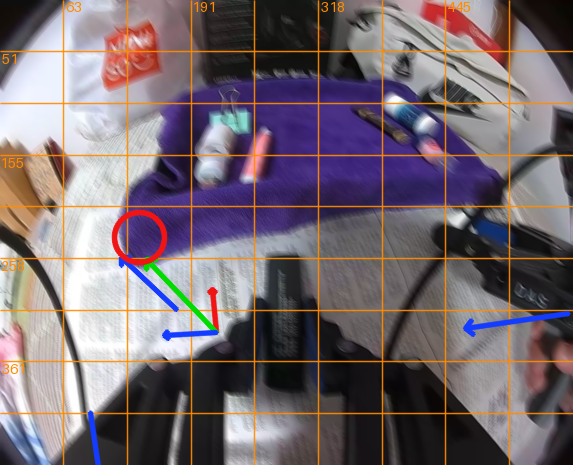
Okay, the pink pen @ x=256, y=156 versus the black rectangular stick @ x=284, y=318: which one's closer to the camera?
The black rectangular stick.
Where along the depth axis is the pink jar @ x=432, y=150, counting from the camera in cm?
18.3 cm.
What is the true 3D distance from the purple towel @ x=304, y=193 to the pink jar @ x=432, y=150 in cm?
17.5 cm.
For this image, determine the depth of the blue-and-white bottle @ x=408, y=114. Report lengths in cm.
20.8 cm.
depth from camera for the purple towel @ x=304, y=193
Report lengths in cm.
13.0 cm.
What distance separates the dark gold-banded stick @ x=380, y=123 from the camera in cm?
21.3 cm.
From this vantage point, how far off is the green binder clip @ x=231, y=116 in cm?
19.5 cm.
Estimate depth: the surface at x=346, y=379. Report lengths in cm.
6.6 cm.
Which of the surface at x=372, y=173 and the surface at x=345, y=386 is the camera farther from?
The surface at x=372, y=173.
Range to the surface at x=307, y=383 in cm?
10.2 cm.
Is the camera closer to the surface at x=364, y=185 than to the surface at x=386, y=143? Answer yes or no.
Yes.
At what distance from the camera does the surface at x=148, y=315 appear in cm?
11.9 cm.
